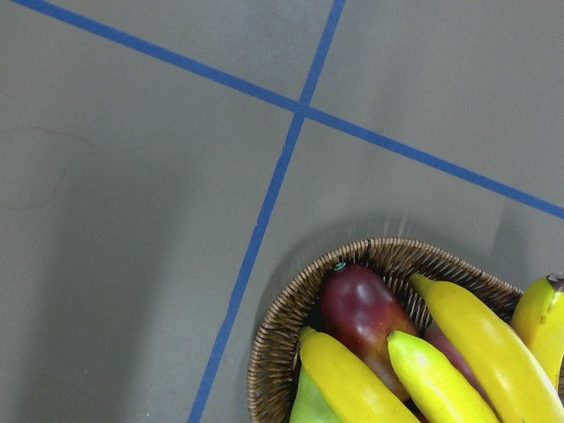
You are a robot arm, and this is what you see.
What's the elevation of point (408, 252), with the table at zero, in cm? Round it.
~3cm
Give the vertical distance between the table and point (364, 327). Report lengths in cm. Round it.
~6cm
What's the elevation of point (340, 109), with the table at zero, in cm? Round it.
~0cm
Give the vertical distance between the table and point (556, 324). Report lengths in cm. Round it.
~9cm
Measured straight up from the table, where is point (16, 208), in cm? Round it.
~0cm
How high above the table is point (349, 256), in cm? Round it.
~3cm
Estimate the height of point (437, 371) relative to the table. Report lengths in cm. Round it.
~11cm
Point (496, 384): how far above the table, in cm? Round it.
~11cm
